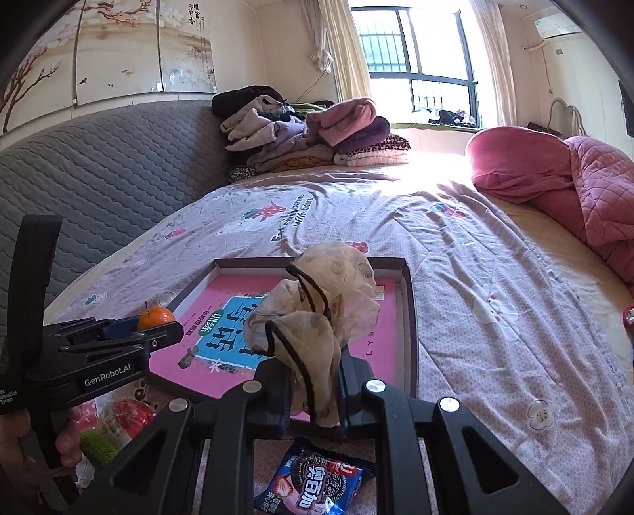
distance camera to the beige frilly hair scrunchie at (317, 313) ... 10 cm
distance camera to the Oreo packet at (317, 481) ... 11 cm
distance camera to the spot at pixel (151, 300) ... 34 cm
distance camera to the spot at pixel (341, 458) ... 13 cm
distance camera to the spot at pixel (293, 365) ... 9 cm
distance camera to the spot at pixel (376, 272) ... 32 cm
